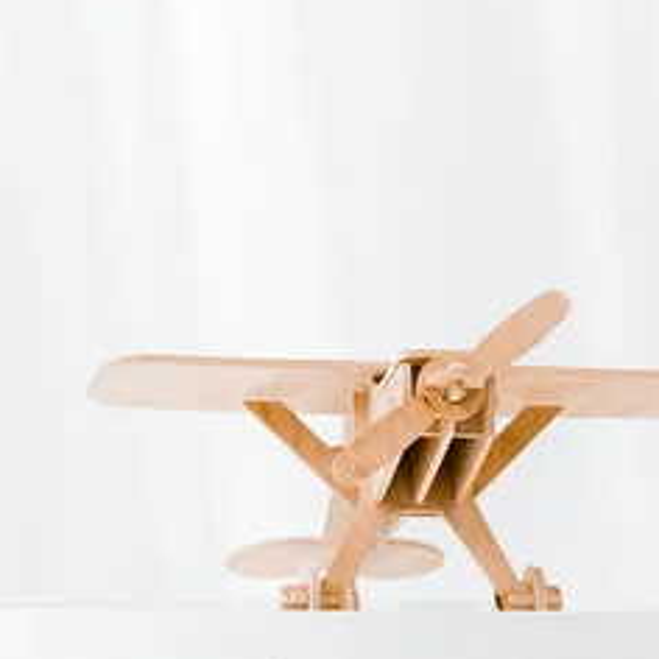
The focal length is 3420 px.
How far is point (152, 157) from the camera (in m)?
1.733
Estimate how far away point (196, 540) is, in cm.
171.1
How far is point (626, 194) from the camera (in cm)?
170.9
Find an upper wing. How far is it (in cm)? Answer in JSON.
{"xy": [358, 378], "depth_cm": 128.4}
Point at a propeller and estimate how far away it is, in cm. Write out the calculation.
Position in the image: (450, 386)
Edges: (336, 478), (565, 297)
Apparent span = √((565 - 336)² + (478 - 297)²) = 292 px
Physical span ≈ 10.4 cm
Distance = focal length · physical span / apparent span = 3420 · 10.4 / 292 = 121.8 cm
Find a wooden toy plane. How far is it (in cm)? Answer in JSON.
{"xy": [406, 442], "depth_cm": 122.3}
